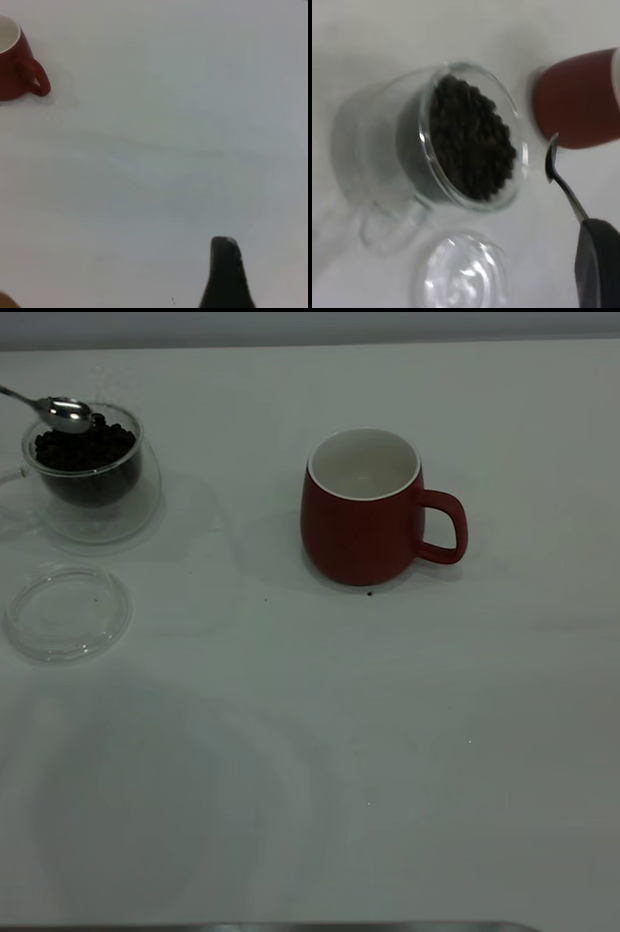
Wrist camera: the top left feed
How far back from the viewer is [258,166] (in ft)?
1.73

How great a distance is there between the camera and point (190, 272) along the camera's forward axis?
0.45m

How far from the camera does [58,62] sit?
60.2cm

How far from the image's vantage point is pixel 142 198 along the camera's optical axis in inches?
19.54

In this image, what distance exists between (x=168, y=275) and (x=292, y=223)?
0.557 feet

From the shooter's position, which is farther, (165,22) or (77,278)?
(165,22)

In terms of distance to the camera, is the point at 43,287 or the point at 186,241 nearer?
the point at 43,287

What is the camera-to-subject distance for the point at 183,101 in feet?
1.90

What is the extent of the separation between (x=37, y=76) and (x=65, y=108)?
0.06m

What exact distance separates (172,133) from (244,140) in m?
0.10

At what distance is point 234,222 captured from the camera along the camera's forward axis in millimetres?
486

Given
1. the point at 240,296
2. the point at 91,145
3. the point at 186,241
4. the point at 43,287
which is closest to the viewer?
the point at 240,296

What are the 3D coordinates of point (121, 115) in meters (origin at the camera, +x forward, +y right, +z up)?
(0.559, -0.047, 0.055)

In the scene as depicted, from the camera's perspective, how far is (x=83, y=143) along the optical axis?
1.748 ft

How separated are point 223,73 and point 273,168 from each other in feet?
0.58

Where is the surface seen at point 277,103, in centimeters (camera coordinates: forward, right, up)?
(58.5, 18.5, 7.6)

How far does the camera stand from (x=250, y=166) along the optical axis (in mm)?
528

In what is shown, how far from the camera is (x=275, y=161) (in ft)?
1.75

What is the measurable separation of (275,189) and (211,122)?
5.12 inches

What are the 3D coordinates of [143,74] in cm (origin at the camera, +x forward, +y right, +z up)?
(60.0, -1.6, 12.2)

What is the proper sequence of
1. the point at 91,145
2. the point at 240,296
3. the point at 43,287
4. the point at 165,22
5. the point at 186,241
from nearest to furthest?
the point at 240,296 < the point at 43,287 < the point at 186,241 < the point at 91,145 < the point at 165,22

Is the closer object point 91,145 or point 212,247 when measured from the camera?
point 212,247

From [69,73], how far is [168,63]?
5.99 inches
